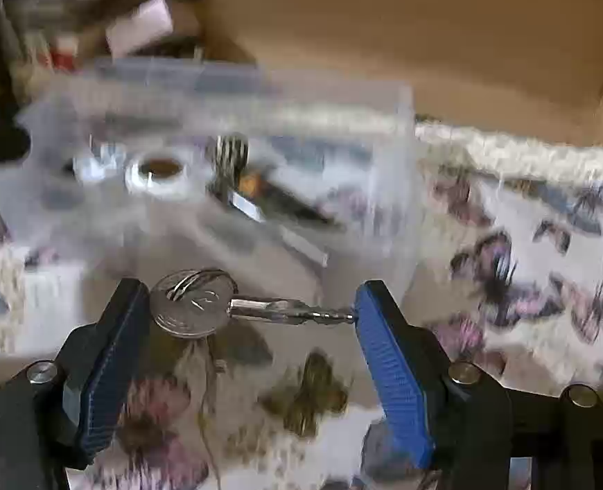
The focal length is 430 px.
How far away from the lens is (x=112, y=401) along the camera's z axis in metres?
0.08

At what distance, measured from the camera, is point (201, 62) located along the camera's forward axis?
37.3 cm

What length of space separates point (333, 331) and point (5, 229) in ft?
0.78

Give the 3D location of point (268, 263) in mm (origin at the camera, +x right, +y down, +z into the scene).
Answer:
(-18, 10, 237)

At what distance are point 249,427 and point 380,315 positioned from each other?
0.12m

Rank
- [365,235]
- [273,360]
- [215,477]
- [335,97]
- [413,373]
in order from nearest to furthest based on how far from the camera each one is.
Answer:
[413,373] < [215,477] < [273,360] < [365,235] < [335,97]

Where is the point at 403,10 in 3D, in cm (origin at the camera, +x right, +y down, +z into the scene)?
(10.1, -21.4, 34.9)

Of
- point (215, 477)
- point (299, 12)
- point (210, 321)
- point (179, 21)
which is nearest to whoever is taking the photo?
point (210, 321)

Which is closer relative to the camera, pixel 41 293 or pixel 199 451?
pixel 199 451

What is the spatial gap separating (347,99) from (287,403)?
213 millimetres

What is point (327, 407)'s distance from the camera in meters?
0.20

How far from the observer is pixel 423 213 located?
0.30 meters

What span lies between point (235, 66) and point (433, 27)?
210 millimetres

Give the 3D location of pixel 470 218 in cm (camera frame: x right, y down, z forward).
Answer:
(12.4, -1.6, 29.6)

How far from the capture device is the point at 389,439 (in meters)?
0.19

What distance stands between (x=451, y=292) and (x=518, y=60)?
0.850 ft

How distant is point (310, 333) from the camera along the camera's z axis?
0.743ft

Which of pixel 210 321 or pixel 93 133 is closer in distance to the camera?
pixel 210 321

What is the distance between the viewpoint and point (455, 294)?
249mm

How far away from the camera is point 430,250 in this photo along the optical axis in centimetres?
27.3

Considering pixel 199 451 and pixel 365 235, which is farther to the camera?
pixel 365 235

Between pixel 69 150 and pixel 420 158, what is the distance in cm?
29.9

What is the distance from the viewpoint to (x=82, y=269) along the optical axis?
24.1cm
